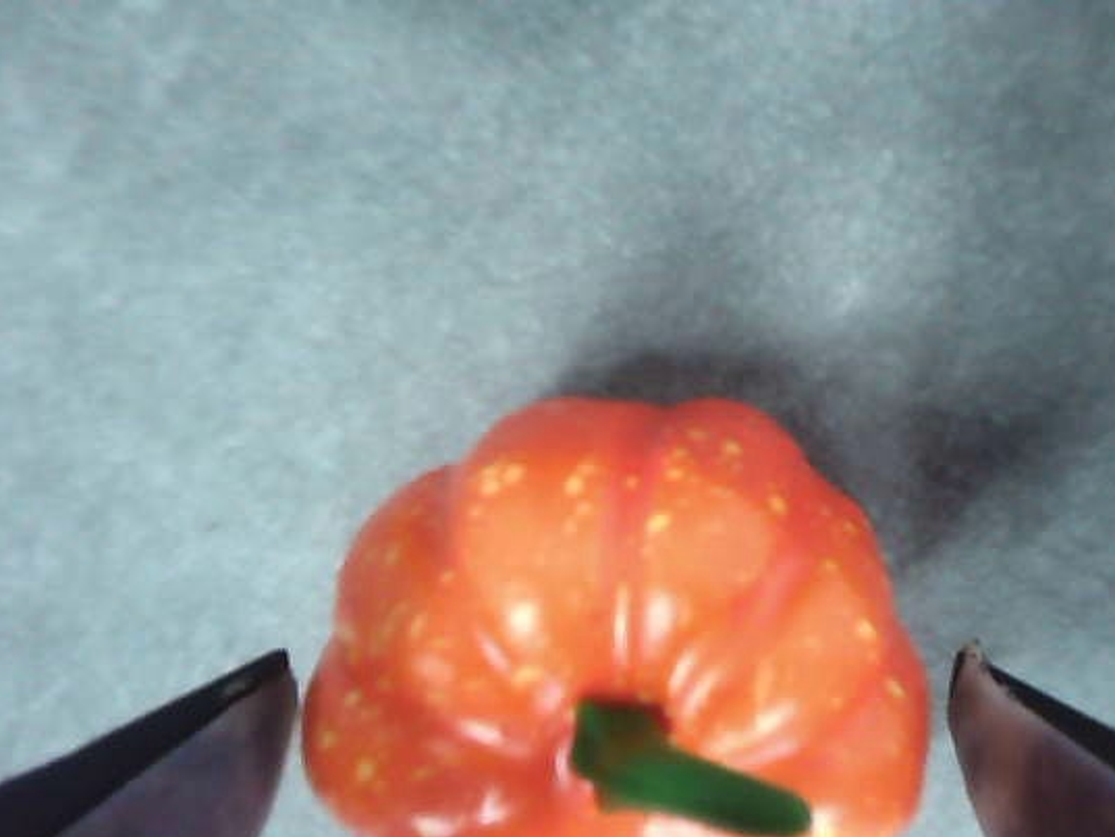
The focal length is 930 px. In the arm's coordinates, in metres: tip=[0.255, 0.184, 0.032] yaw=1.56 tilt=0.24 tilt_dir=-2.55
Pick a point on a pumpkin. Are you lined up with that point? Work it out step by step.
Pumpkin: at (615, 673)
Where the gripper would land: (626, 676)
Offset right in the image ≈ 0.004 m
Offset up in the image ≈ 0.014 m
Image right, in the arm's axes = (cos(yaw), sin(yaw)) = (cos(1.56), sin(1.56)) = (0.011, 1.000)
Image up, in the arm's axes = (-sin(yaw), cos(yaw)) = (-1.000, 0.011)
Move = offset right × image right + offset up × image up = 0.004 × (0.011, 1.000) + 0.014 × (-1.000, 0.011) = (-0.014, 0.004) m
New position = tip + move = (0.255, 0.184) + (-0.014, 0.004) = (0.241, 0.188) m
Distance to move = √((-0.014)² + 0.004²) = 0.015 m
Lined up (within 0.02 m)? 0.015 < 0.02, so yes
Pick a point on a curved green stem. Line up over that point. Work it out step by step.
Curved green stem: at (677, 779)
Where the gripper would land: (626, 676)
Offset right in the image ≈ 0.011 m
Offset up in the image ≈ 0.008 m (measured parallel to the ground, though from here the point appears below the landing spot)
Image right, in the arm's axes = (cos(yaw), sin(yaw)) = (cos(1.56), sin(1.56)) = (0.011, 1.000)
Image up, in the arm's axes = (-sin(yaw), cos(yaw)) = (-1.000, 0.011)
Move = offset right × image right + offset up × image up = 0.011 × (0.011, 1.000) + 0.008 × (-1.000, 0.011) = (-0.008, 0.011) m
New position = tip + move = (0.255, 0.184) + (-0.008, 0.011) = (0.247, 0.195) m
Distance to move = √((-0.008)² + 0.011²) = 0.014 m
Lined up before the move (within 0.02 m)? 0.014 < 0.02, so yes
